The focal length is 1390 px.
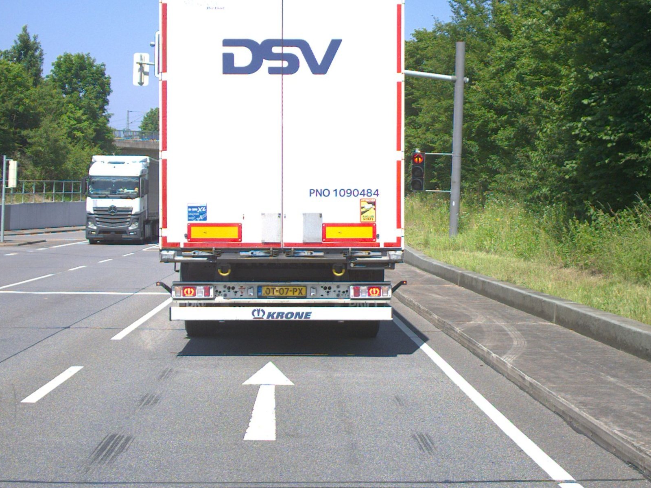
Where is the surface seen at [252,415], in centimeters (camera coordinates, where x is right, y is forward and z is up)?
(-57, 1086, -132)

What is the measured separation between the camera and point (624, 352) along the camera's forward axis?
15.0 metres

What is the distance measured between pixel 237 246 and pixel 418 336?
4.59 meters

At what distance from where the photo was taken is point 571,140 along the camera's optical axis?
3072cm

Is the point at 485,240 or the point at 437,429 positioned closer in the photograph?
the point at 437,429

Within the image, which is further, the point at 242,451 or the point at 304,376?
the point at 304,376

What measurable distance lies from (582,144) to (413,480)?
76.3ft

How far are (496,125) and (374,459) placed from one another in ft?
122

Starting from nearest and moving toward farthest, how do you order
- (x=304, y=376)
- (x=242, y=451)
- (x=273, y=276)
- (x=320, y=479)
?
(x=320, y=479) → (x=242, y=451) → (x=304, y=376) → (x=273, y=276)

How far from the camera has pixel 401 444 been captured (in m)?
9.64

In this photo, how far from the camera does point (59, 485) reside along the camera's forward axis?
796 centimetres

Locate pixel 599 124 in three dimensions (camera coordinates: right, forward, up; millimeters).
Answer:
(5376, 27346, 2324)

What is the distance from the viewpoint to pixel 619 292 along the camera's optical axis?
20650 millimetres

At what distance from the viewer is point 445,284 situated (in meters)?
29.7

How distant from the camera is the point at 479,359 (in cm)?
1530

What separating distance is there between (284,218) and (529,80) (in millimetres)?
27118

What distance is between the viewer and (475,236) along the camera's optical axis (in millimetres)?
39775

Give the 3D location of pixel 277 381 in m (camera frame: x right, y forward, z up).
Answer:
(-0.45, 13.13, -1.29)

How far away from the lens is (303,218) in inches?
579

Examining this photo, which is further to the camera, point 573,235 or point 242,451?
point 573,235

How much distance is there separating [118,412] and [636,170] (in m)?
17.8

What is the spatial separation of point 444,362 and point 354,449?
5700 millimetres

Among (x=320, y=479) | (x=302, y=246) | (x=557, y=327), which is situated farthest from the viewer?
(x=557, y=327)
